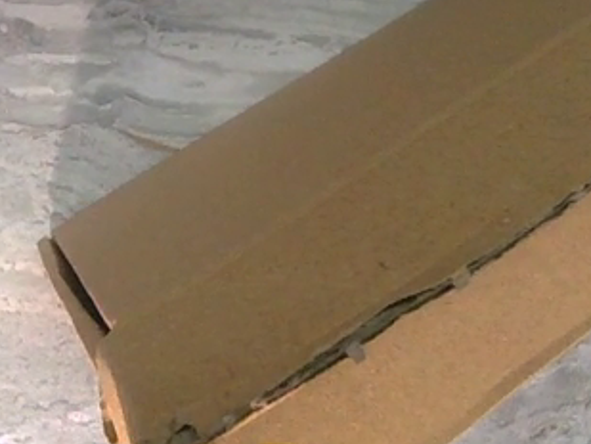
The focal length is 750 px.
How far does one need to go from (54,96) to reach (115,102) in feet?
0.06

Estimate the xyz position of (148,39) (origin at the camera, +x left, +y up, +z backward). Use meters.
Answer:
(0.047, 0.059, -0.236)

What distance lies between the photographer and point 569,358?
31.7 centimetres

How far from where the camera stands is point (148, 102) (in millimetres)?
239

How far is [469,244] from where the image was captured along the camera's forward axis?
0.12 m

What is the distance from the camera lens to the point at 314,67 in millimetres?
260

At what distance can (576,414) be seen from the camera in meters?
0.32

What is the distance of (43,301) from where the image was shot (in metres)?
0.23

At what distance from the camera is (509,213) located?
12.1 cm

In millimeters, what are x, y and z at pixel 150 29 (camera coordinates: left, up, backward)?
(47, 62, -236)

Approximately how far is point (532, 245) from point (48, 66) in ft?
0.53

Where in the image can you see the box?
(391, 224)

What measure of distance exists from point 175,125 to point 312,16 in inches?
2.39

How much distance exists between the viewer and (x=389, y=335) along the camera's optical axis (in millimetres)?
113
